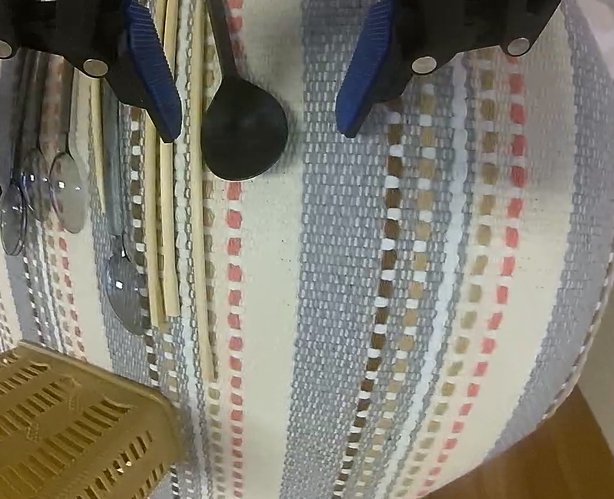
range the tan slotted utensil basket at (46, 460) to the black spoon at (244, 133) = 8 inches
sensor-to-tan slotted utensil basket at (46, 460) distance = 4 inches
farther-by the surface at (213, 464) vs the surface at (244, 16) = 3 inches
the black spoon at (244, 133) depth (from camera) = 5 inches
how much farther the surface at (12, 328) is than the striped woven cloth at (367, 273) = 3 inches
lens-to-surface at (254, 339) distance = 7 inches
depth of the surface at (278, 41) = 5 inches
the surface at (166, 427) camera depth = 7 inches
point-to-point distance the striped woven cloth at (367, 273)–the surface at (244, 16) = 5 inches
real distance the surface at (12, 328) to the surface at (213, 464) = 9 inches
